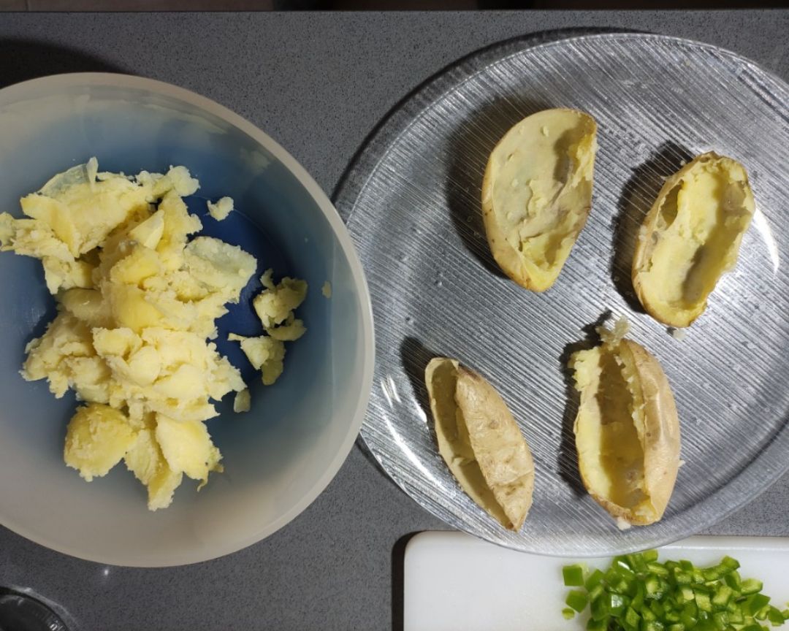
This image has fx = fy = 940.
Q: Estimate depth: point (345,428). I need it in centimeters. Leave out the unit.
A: 47.5
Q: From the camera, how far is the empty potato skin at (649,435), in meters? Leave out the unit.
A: 0.509
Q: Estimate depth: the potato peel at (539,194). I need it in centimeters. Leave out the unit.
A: 52.2
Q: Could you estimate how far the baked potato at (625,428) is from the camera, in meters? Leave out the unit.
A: 0.532
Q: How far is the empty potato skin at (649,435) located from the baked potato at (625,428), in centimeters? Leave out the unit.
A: 2.4
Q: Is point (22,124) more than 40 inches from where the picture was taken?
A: no
